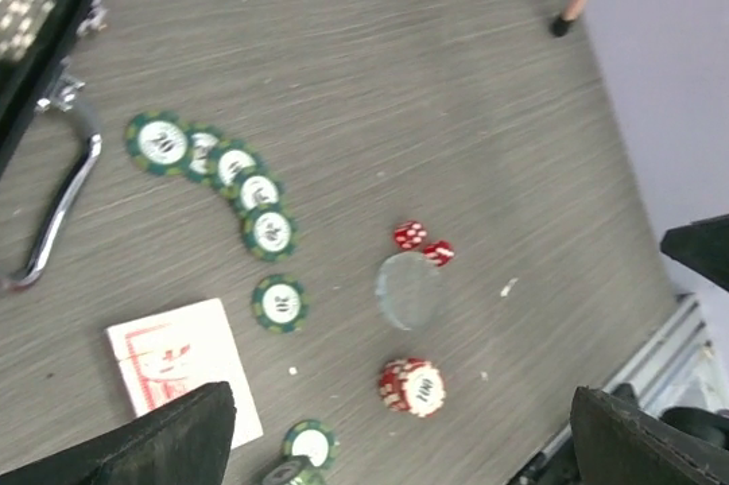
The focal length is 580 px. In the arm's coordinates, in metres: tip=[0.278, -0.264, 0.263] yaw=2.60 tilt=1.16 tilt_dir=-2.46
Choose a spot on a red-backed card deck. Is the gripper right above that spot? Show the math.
Red-backed card deck: pixel (174, 346)
Where the gripper would land: (145, 411)
Gap right in the image ≈ 0.008 m
Gap up in the image ≈ 0.037 m
Image right, in the arm's axes = (cos(yaw), sin(yaw)) = (cos(2.60), sin(2.60)) = (-0.857, 0.516)
Image up, in the arm's axes = (-sin(yaw), cos(yaw)) = (-0.516, -0.857)
Move = gap right · image right + gap up · image up = 0.008 · (-0.857, 0.516) + 0.037 · (-0.516, -0.857) = (-0.026, -0.028) m
Target = tip + move = (0.278, -0.264) + (-0.026, -0.028) = (0.252, -0.292) m
Distance to move = √((-0.026)² + (-0.028)²) = 0.038 m
Lined up (within 0.02 m)? 0.038 ≥ 0.02, so no
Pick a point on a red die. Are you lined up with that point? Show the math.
Red die: pixel (408, 232)
Where the gripper would land: (145, 411)
Gap right in the image ≈ 0.181 m
Gap up in the image ≈ 0.143 m
Image right, in the arm's axes = (cos(yaw), sin(yaw)) = (cos(2.60), sin(2.60)) = (-0.857, 0.516)
Image up, in the arm's axes = (-sin(yaw), cos(yaw)) = (-0.516, -0.857)
Move = gap right · image right + gap up · image up = 0.181 · (-0.857, 0.516) + 0.143 · (-0.516, -0.857) = (-0.229, -0.029) m
Target = tip + move = (0.278, -0.264) + (-0.229, -0.029) = (0.049, -0.293) m
Distance to move = √((-0.229)² + (-0.029)²) = 0.231 m
Lined up (within 0.02 m)? 0.231 ≥ 0.02, so no
